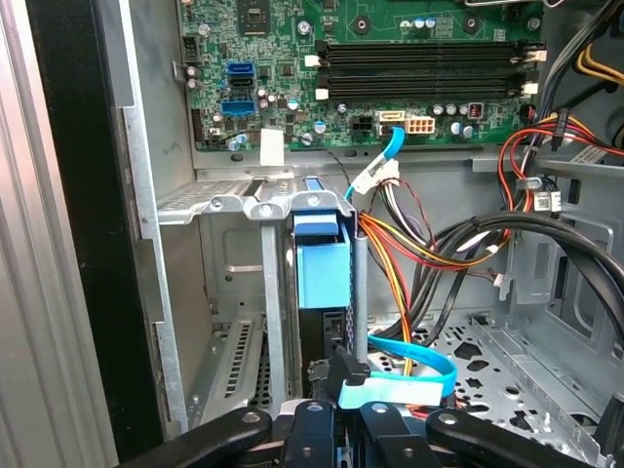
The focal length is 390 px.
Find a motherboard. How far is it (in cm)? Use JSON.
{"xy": [332, 73], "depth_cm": 26.6}
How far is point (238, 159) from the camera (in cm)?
29.1
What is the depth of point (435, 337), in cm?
30.5
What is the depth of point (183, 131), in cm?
26.5
